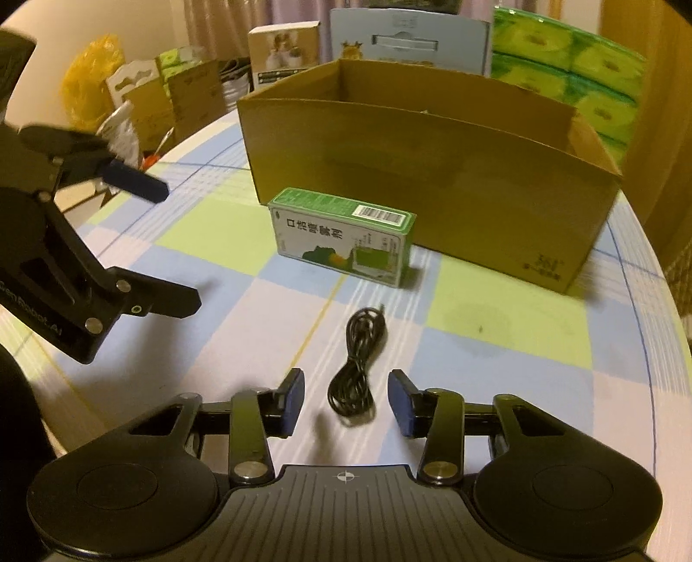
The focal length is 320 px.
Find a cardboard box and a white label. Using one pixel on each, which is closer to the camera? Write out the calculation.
Cardboard box: at (510, 184), depth ≈ 20.6 cm
White label: at (380, 215), depth ≈ 23.4 cm
Comparison: 20.6 < 23.4
Closer to the camera: cardboard box
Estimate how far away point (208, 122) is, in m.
1.190
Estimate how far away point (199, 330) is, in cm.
23.6
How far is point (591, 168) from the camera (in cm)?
16.2
